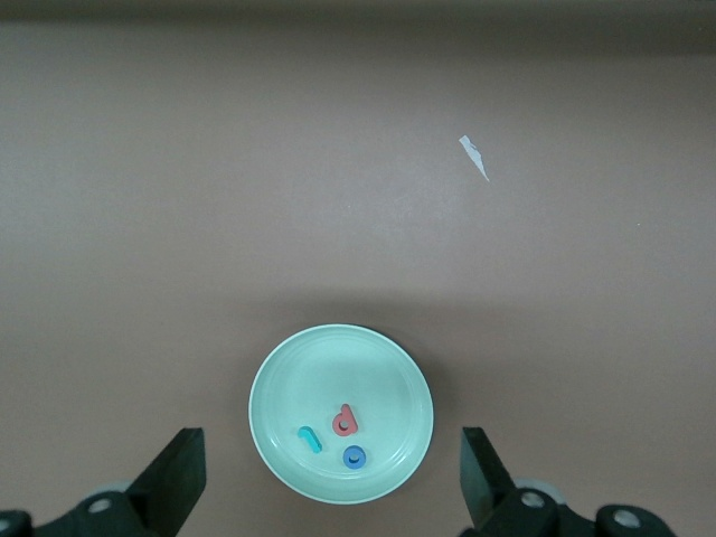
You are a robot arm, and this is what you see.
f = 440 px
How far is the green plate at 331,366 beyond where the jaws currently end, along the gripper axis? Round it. Roughly 31 cm
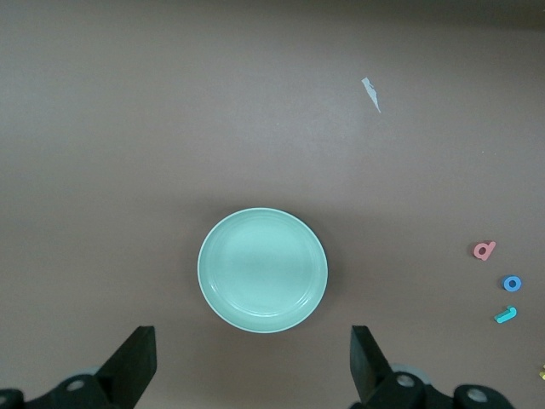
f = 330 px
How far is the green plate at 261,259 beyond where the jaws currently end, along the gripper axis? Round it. Roughly 35 cm
